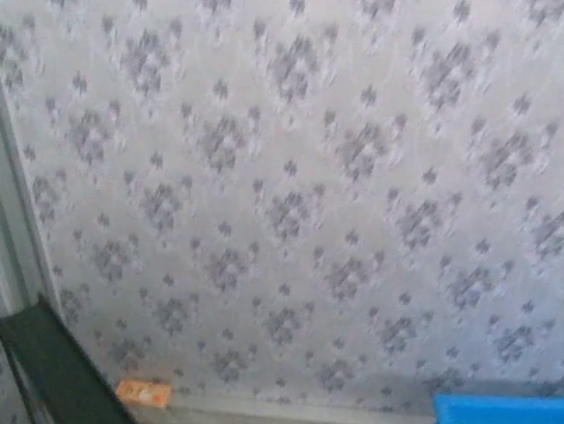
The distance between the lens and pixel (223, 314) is 55.6 cm.
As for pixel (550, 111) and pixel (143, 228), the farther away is pixel (143, 228).
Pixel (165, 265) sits 53.2 cm from the camera.
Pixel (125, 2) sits 41.5 cm from the camera.
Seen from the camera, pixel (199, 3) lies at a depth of 41.1 cm.
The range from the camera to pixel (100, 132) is 46.8 cm.
